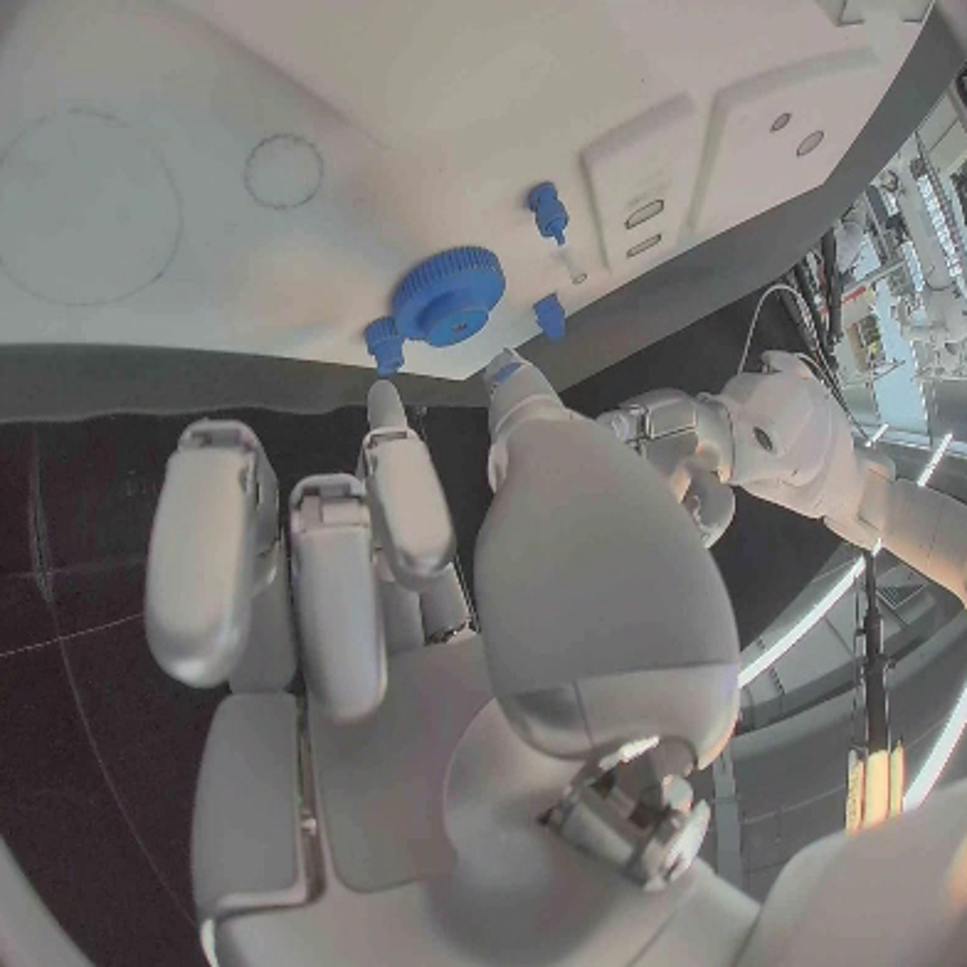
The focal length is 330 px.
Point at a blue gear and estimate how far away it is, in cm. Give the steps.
Pixel: (447, 297)
Endpoints: (395, 324), (501, 271)
Size in pixels = √((501 - 395)² + (324 - 271)²) = 119 px
Physical size ≈ 5.6 cm
Depth = focal length · physical size / size in pixels = 330 · 5.6 / 119 = 15.5 cm
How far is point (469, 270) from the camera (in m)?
0.14
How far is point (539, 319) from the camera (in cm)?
23.5
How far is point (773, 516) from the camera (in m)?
1.01
